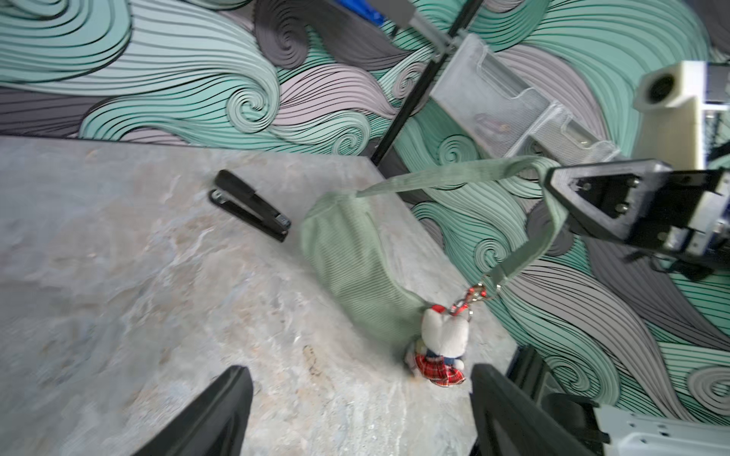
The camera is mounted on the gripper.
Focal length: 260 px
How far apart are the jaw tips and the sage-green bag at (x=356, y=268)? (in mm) 317 millimetres.
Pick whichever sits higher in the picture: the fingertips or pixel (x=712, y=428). The fingertips.
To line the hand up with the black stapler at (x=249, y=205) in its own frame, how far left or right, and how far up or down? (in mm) Left by 197 millimetres, then down by 78 millimetres.
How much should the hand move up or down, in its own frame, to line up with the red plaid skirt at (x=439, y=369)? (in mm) Down by 255 millimetres.
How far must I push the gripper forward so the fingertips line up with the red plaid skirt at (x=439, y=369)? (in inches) 7.5 inches.
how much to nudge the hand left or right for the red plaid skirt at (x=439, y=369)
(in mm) Right by 117 millimetres.
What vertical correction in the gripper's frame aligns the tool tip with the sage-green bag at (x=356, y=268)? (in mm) Down by 147 millimetres.
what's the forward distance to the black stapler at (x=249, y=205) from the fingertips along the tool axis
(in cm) 36.4 centimetres.
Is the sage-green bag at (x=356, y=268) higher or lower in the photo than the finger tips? Higher.
